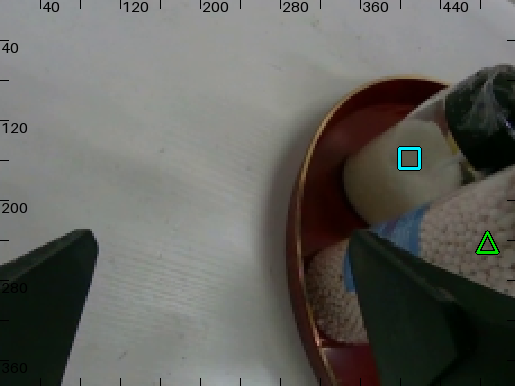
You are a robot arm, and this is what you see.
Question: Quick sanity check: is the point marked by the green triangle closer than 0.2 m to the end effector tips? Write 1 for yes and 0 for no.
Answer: 1

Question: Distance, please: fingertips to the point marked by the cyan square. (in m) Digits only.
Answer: 0.143

